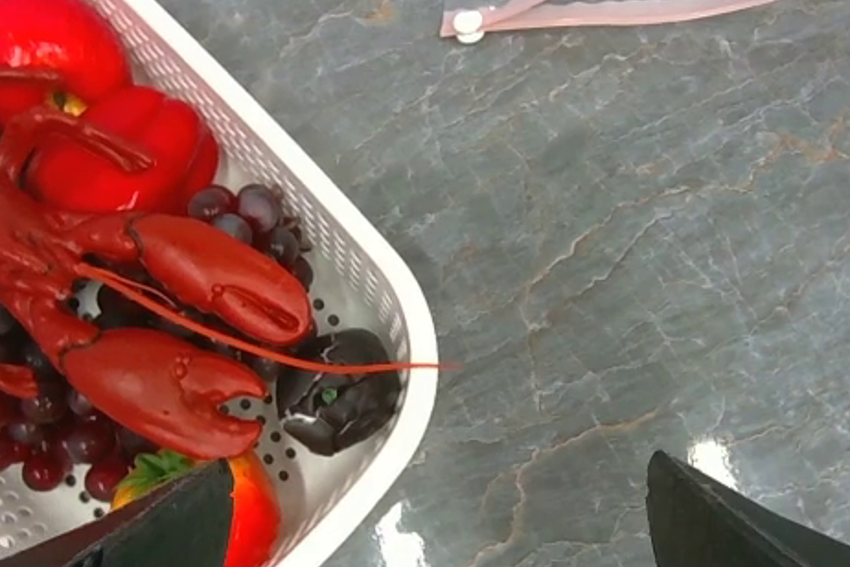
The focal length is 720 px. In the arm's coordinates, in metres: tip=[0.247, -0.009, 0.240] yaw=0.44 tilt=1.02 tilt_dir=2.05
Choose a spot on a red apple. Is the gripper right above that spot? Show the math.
Red apple: at (22, 23)
Spot straight below the gripper: (469, 479)
Offset right in the picture ≈ -0.205 m
Offset up in the picture ≈ 0.213 m
Picture right, in the arm's axes = (cos(yaw), sin(yaw)) = (cos(0.44), sin(0.44)) = (0.905, 0.426)
Picture up, in the arm's axes = (-sin(yaw), cos(yaw)) = (-0.426, 0.905)
Move = offset right * picture right + offset up * picture up = -0.205 * (0.905, 0.426) + 0.213 * (-0.426, 0.905) = (-0.276, 0.105) m
Target = tip + move = (0.247, -0.009) + (-0.276, 0.105) = (-0.029, 0.096) m
Length of the move = sqrt((-0.276)^2 + 0.105^2) = 0.295 m
Lined up (within 0.02 m)? 0.295 >= 0.02, so no
